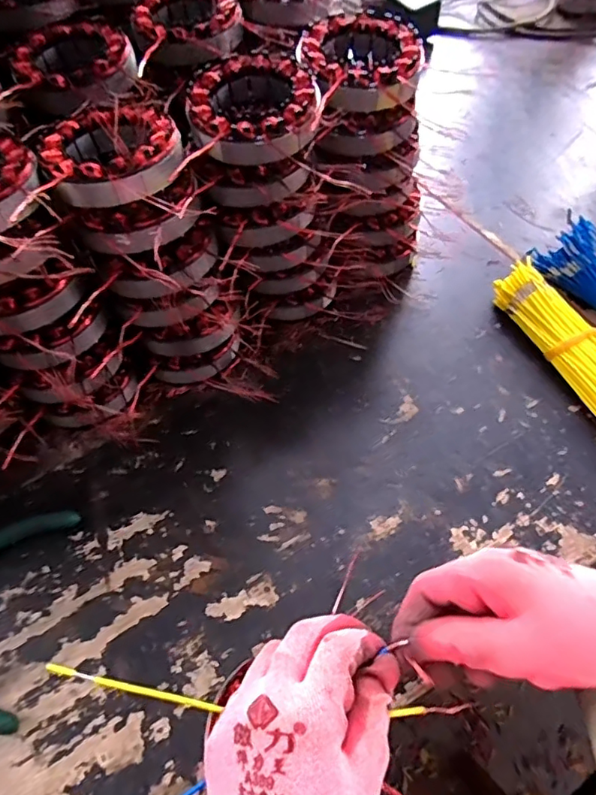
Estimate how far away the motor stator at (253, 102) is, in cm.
35.3
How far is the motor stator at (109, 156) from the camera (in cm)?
34.0
